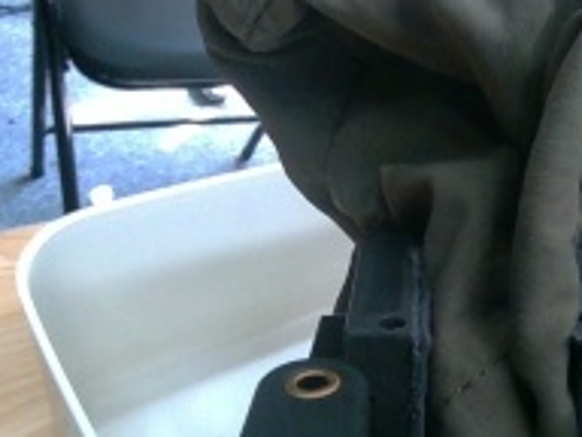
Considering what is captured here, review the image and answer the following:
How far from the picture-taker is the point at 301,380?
7.4 cm

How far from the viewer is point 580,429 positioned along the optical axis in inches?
2.80

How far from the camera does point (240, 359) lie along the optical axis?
325 millimetres

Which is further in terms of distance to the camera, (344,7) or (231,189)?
(231,189)

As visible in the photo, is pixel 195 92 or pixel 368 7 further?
pixel 195 92

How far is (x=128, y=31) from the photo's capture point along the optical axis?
0.93 meters

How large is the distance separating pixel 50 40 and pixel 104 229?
2.425 feet

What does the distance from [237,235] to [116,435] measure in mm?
97

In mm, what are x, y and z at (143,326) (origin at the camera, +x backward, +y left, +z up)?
(-293, 61, -46)

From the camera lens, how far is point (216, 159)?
4.908 ft

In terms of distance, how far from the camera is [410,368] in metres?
0.07

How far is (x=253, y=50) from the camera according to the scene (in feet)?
0.35

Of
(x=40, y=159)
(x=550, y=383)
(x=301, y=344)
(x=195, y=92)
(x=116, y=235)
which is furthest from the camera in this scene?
(x=195, y=92)

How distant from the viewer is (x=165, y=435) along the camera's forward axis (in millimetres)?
289

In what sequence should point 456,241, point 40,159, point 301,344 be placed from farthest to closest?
1. point 40,159
2. point 301,344
3. point 456,241

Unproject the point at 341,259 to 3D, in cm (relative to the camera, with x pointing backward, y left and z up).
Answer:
(-34.4, -2.7, -2.1)

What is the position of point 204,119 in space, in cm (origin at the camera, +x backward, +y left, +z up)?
(-154.0, 18.2, 21.6)

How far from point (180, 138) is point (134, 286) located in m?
1.28

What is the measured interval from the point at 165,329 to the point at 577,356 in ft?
0.82

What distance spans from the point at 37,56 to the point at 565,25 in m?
0.97

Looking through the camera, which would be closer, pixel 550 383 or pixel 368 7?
pixel 550 383

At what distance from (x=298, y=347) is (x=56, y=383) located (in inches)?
6.17

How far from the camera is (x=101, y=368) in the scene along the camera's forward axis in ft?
0.96
